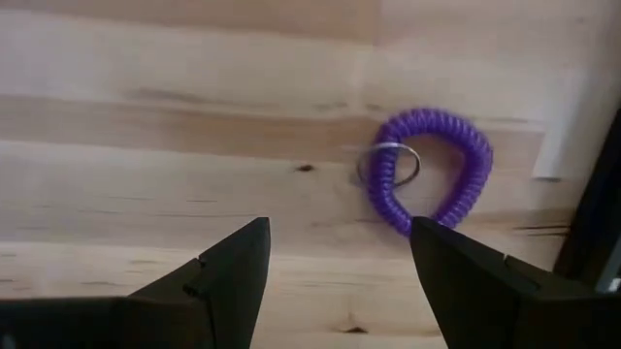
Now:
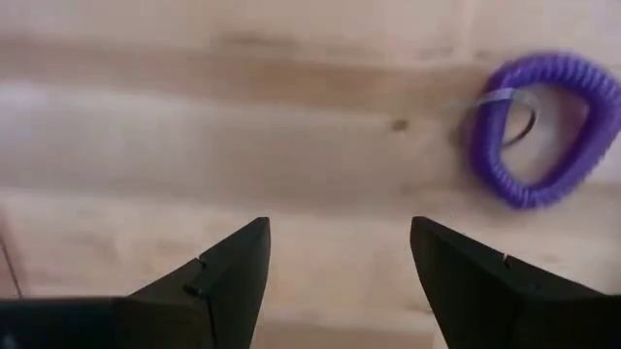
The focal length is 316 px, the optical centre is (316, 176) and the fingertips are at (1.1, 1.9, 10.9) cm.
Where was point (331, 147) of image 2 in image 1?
[246, 189]
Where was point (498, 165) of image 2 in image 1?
[393, 202]
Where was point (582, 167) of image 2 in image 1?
[465, 203]
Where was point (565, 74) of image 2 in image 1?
[439, 125]
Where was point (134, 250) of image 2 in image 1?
[57, 288]
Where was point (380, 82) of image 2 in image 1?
[285, 133]
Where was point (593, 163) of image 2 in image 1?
[472, 199]
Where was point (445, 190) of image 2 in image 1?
[351, 224]
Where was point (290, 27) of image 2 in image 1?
[199, 86]
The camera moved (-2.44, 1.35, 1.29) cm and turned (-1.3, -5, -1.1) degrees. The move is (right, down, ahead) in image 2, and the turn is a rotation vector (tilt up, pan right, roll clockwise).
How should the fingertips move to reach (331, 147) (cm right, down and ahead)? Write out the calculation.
In image 1: (246, 189)
Lens distortion: small
Corrected for the turn = (246, 189) rotated by (1.3, 5, 1.1) degrees = (274, 181)
Shift in x = 274 - 331 = -57 px
Pixels from centre = 274 - 316 = -42 px
Depth = (focal length * move right - pixels from centre * move ahead) / shift = (316 * (-2.44) - (-42) * 1.29) / (-57) = (-771.04 - (-54.18)) / (-57) = -716.86 / (-57) = 12.6 cm
Right of the camera = (x - centre x) * depth / focal length = (331 - 316) * 12.6 / 316 = 0.6 cm
Down from the camera = (y - centre y) * depth / focal length = (147 - 176) * 12.6 / 316 = -1.2 cm
From the fingertips = (right, down, depth) - fingertips = (0.6, -1.2, 12.6) - (1.1, 1.9, 10.9) = (-0.5, -3.1, 1.7) cm
Would closing now pinch that exact spot? no
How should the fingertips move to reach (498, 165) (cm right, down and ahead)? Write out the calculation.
In image 1: (393, 202)
Lens distortion: small
Corrected for the turn = (393, 202) rotated by (1.3, 5, 1.1) degrees = (422, 197)
Shift in x = 422 - 498 = -76 px
Pixels from centre = 422 - 316 = 106 px
Depth = (focal length * move right - pixels from centre * move ahead) / shift = (316 * (-2.44) - 106 * 1.29) / (-76) = (-771.04 - 136.74) / (-76) = -907.78 / (-76) = 11.9 cm
Right of the camera = (x - centre x) * depth / focal length = (498 - 316) * 11.9 / 316 = 6.9 cm
Down from the camera = (y - centre y) * depth / focal length = (165 - 176) * 11.9 / 316 = -0.4 cm
From the fingertips = (right, down, depth) - fingertips = (6.9, -0.4, 11.9) - (1.1, 1.9, 10.9) = (5.8, -2.3, 1.0) cm
Would closing now pinch that exact spot? no
